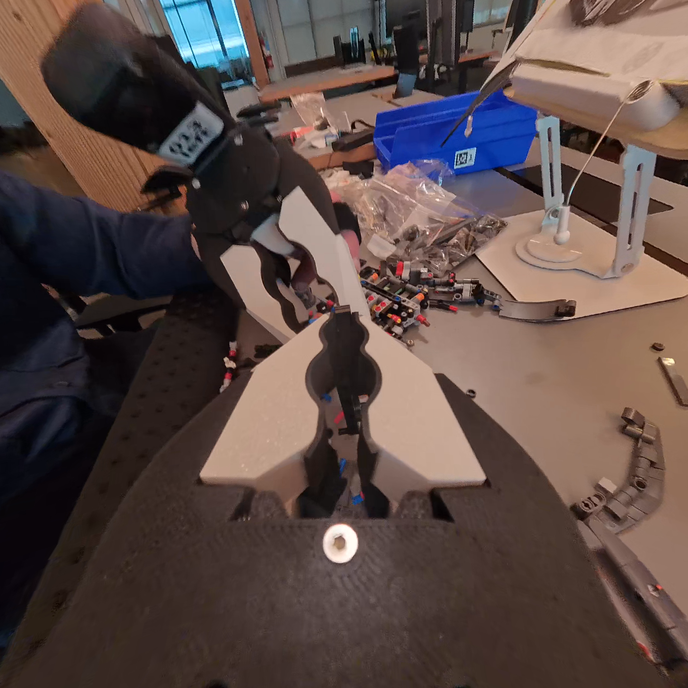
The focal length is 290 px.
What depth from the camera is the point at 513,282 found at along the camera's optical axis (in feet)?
1.115

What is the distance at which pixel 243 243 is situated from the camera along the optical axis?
19.6 cm

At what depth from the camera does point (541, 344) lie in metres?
0.276

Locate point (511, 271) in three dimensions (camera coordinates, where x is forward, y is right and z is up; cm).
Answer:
(35.4, 20.5, 8.9)

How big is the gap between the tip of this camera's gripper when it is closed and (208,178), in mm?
136

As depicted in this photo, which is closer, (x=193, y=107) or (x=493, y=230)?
(x=193, y=107)

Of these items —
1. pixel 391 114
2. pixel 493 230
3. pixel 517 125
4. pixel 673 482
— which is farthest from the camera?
pixel 391 114

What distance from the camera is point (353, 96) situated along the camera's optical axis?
1510 mm

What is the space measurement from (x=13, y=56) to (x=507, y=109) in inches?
34.19

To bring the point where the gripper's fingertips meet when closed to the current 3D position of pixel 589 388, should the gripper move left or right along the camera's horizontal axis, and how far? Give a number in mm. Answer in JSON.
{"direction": "right", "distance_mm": 202}

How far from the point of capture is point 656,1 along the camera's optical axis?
20.0cm

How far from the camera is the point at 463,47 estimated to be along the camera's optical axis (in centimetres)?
378.4

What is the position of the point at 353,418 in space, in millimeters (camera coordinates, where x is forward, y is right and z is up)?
(162, 6, -42)

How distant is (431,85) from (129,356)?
1.942 meters

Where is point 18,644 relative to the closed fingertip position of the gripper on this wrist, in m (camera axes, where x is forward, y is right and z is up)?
(0.011, -0.185, -0.185)

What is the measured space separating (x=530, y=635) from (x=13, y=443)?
1.201 feet

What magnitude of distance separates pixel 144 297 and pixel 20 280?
0.390ft

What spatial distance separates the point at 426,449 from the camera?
2.76 inches

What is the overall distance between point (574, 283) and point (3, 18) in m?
0.950

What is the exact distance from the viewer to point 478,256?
386 mm

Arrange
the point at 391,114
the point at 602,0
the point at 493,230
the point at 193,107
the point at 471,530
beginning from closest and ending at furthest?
the point at 471,530, the point at 193,107, the point at 602,0, the point at 493,230, the point at 391,114

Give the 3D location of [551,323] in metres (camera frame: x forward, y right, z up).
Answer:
(0.293, 0.210, 0.021)

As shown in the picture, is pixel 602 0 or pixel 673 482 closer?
pixel 673 482

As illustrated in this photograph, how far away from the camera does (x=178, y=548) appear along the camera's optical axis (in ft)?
0.159

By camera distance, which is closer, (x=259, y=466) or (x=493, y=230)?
(x=259, y=466)

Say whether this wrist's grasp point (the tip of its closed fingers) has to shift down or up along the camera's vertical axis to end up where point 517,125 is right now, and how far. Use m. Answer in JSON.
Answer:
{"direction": "up", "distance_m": 0.392}

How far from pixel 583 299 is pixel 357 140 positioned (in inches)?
26.44
